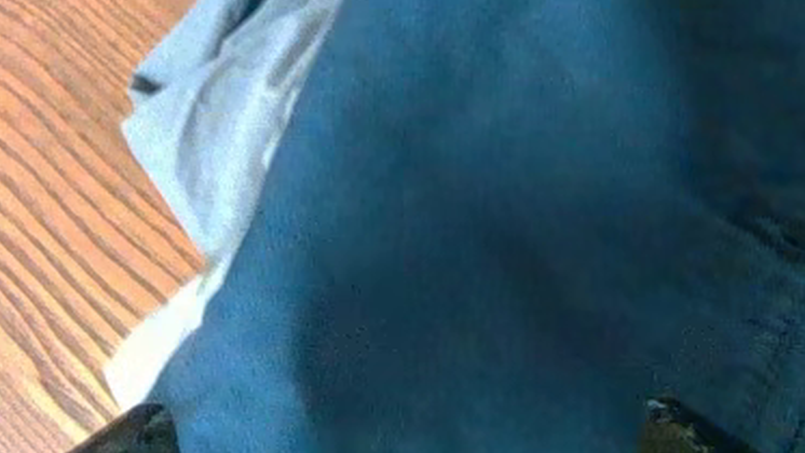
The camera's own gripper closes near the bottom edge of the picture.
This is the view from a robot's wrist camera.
(1) How much do the fingers need to go left or right to get in line with the navy fabric at (685, 165)?
(A) 7.2 centimeters to the right (B) 7.2 centimeters to the left
Solution: A
(2) Moving forward 20 centimeters along where it's aimed, does the hand stay short of the navy fabric at (685, 165)?
(A) Yes (B) No
Solution: B
